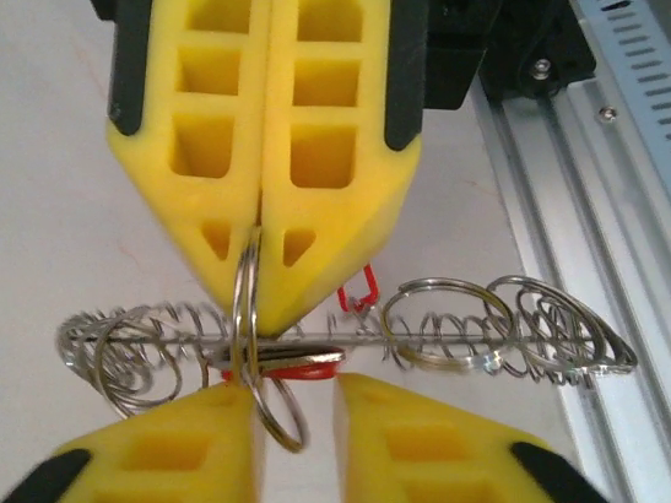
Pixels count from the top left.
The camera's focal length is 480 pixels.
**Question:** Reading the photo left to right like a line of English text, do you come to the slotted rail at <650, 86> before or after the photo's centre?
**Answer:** After

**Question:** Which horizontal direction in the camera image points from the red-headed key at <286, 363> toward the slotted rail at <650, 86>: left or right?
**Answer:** Right

